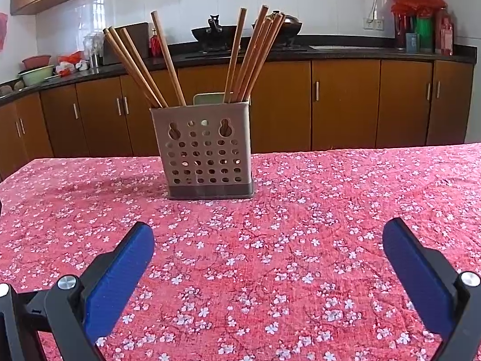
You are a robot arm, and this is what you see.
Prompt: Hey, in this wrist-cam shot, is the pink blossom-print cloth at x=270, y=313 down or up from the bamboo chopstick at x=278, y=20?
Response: down

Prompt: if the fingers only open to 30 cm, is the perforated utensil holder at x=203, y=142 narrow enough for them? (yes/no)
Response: yes

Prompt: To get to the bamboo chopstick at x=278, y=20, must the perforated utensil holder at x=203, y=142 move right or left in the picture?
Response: right

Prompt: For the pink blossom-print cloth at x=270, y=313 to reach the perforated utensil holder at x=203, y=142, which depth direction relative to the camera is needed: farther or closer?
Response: farther

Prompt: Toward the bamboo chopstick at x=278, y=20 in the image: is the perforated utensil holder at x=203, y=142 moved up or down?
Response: up

